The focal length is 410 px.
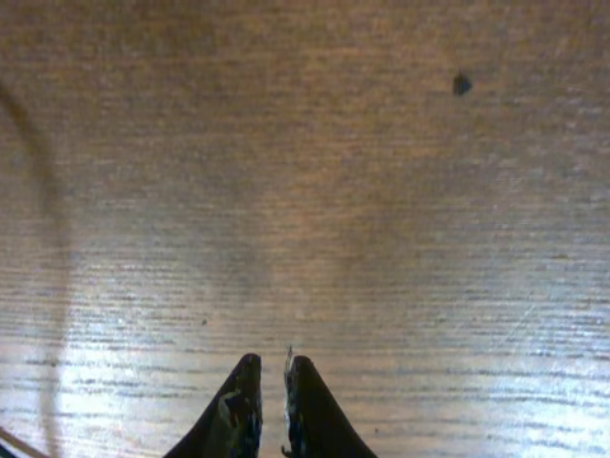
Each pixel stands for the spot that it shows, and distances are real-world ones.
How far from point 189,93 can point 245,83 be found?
0.015 metres

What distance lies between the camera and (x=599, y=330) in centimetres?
10.7

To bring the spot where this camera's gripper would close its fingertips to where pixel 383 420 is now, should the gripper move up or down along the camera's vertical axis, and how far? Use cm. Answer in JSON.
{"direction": "down", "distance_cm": 2.3}

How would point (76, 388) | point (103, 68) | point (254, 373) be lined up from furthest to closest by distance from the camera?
point (76, 388)
point (103, 68)
point (254, 373)

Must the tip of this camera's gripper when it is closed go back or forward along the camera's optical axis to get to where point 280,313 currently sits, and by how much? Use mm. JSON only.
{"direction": "forward", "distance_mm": 22}

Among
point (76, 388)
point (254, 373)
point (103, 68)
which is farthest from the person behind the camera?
point (76, 388)

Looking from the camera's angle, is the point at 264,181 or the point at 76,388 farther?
the point at 76,388

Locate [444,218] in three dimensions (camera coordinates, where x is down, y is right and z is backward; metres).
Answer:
(-0.003, 0.034, -0.104)

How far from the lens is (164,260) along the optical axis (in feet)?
0.384

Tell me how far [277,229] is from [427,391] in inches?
2.46

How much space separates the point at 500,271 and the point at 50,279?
0.425 feet

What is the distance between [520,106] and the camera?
0.094m

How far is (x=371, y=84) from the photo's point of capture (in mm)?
97

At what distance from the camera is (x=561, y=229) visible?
0.331 feet

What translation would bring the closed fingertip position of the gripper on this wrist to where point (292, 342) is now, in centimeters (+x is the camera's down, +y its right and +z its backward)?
(-0.1, 0.2, -2.4)

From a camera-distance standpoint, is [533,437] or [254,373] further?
[533,437]

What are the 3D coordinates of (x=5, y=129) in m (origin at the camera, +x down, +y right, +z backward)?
(-0.028, -0.085, -0.112)

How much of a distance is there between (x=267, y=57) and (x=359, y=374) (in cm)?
8.9

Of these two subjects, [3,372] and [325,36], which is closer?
[325,36]

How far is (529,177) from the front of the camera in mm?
99

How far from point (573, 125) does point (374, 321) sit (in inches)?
2.61

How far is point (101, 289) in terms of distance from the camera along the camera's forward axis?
12.3 centimetres

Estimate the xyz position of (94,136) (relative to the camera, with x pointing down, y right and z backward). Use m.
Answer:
(-0.025, -0.057, -0.109)

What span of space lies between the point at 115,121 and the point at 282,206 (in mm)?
50

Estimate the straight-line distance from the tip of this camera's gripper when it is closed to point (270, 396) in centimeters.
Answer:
3.6

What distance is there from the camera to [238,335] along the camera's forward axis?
0.121 m

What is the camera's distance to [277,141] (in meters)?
0.103
